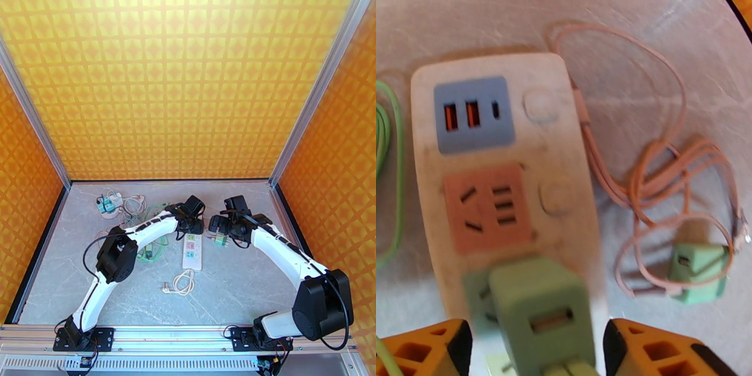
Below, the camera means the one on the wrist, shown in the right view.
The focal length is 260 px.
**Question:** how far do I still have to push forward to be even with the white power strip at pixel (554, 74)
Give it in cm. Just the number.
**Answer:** 7.3

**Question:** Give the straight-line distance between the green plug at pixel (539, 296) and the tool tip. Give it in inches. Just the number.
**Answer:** 1.3

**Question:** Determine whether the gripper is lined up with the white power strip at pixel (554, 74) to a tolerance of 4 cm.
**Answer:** No.

